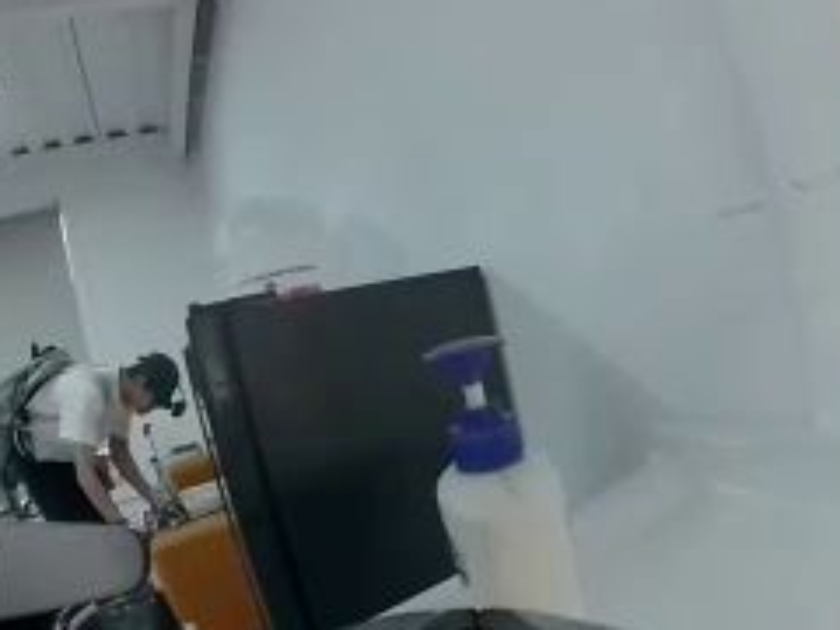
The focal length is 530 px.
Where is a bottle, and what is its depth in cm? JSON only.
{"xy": [505, 526], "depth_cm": 20.0}
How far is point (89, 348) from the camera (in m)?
3.018
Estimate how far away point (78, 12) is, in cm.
172.1
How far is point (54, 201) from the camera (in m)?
2.915
